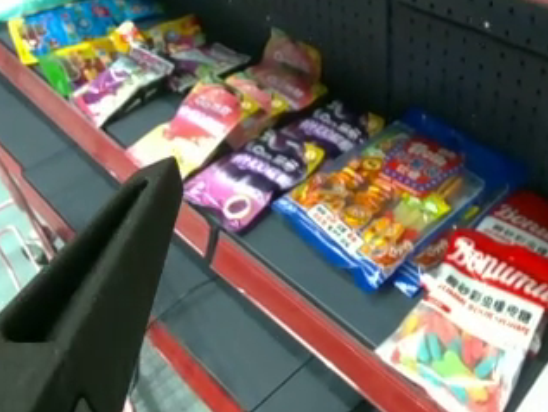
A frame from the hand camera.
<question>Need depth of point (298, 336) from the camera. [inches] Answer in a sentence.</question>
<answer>It's roughly 23.1 in from the lens.</answer>
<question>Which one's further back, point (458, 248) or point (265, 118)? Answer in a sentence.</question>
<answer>I think point (265, 118).</answer>
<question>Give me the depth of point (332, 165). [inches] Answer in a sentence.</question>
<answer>I'd estimate 26.1 in.</answer>
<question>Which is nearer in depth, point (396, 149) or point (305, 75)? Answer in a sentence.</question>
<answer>Point (396, 149) is closer.</answer>
